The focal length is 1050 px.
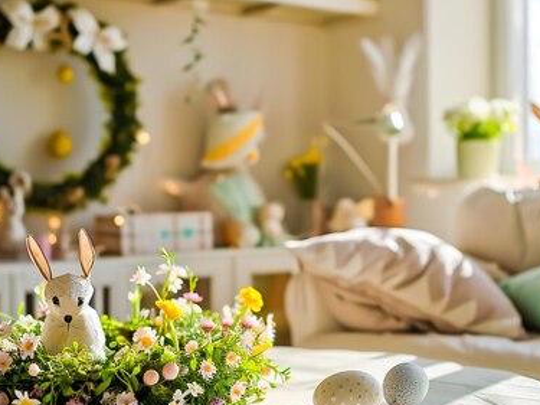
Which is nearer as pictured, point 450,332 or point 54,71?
point 450,332

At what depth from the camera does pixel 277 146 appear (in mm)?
3958

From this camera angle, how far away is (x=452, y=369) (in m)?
1.84

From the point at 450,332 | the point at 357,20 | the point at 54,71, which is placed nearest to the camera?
the point at 450,332

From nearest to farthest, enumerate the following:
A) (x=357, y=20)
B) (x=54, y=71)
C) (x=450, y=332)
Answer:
(x=450, y=332) < (x=54, y=71) < (x=357, y=20)

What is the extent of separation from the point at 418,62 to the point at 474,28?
0.91ft

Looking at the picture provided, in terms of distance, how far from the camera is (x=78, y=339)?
4.96 ft

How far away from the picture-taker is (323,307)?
277cm

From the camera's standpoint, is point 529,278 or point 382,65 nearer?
point 529,278

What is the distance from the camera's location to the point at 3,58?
129 inches

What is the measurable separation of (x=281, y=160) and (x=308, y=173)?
14 cm

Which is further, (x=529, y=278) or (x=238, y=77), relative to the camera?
(x=238, y=77)

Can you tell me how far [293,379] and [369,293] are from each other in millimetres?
901

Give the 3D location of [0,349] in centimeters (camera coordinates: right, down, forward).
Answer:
(-38, 21, 150)

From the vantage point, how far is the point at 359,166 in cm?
388

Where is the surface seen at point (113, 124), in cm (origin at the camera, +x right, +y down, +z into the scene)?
(-50, -25, 333)

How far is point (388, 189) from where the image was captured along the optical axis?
140 inches

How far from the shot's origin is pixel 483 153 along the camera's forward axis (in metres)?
3.48

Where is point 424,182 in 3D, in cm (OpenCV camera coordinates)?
(54, -7, 368)

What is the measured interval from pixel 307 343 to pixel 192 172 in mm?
1132

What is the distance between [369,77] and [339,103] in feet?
0.65

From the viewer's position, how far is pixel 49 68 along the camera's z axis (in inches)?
133

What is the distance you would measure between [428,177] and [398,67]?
403 mm
